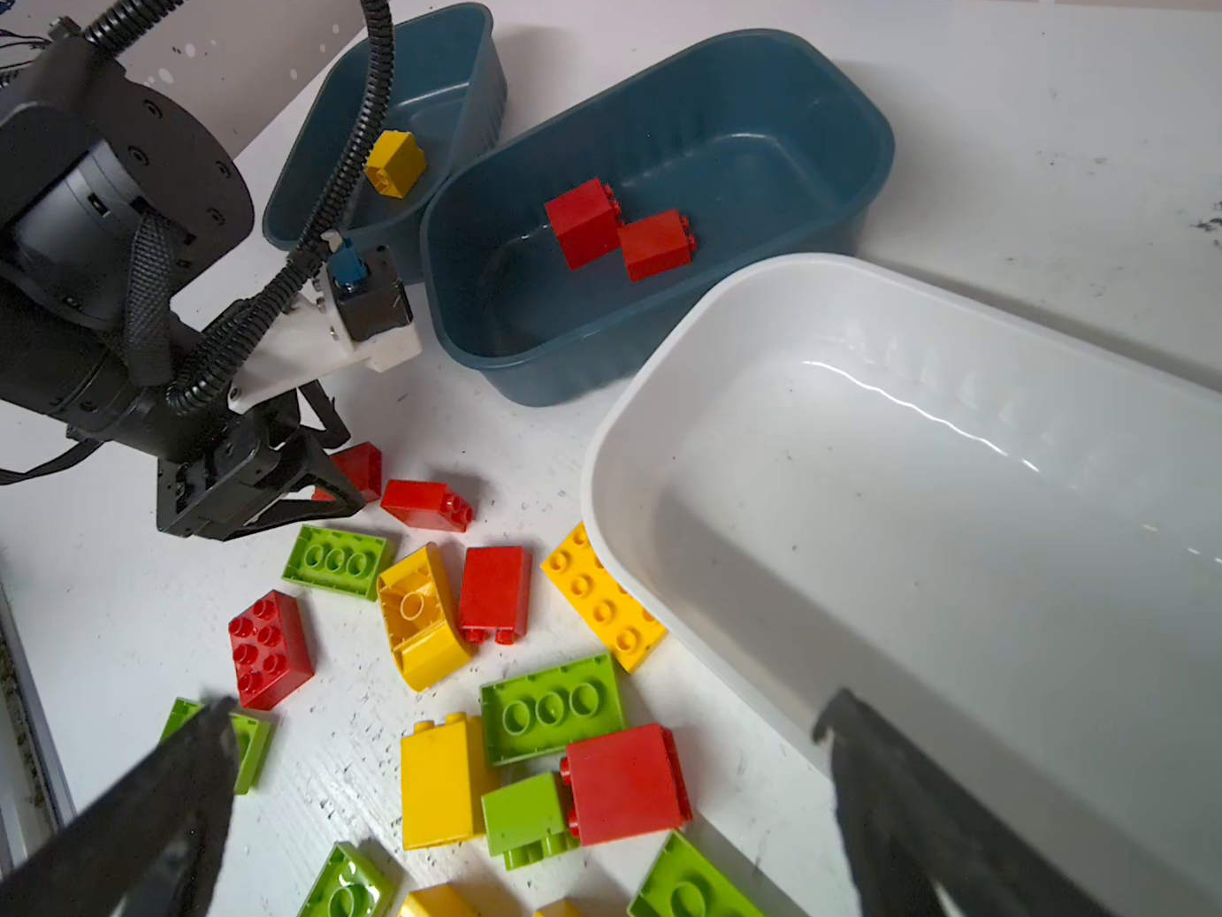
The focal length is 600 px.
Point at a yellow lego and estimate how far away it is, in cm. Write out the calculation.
Location: (611, 611)
Edges: (561, 546), (649, 652)
Size in pixels = sqrt((649 - 561)**2 + (652 - 546)**2) = 138 px
Real size ~ 6.1 cm
Depth = focal length * real size / size in pixels = 600 * 6.1 / 138 = 26.5 cm
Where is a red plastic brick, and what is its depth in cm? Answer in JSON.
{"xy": [269, 645], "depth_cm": 32.1}
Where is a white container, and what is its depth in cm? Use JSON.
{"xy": [912, 504], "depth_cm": 25.8}
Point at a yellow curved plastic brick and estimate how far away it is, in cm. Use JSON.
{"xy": [416, 600], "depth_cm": 30.6}
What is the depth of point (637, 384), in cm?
26.3
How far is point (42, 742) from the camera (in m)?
0.387
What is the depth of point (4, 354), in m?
0.208
